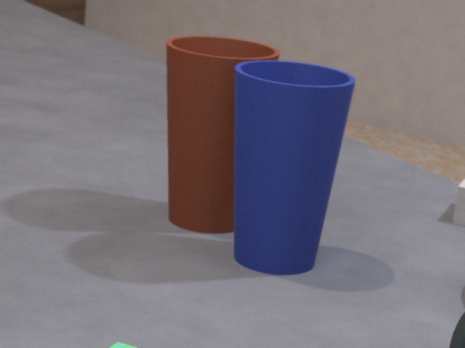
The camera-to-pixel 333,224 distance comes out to 29.4 in.
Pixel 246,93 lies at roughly 24.7 in from the camera.
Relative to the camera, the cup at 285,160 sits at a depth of 24.7 in.
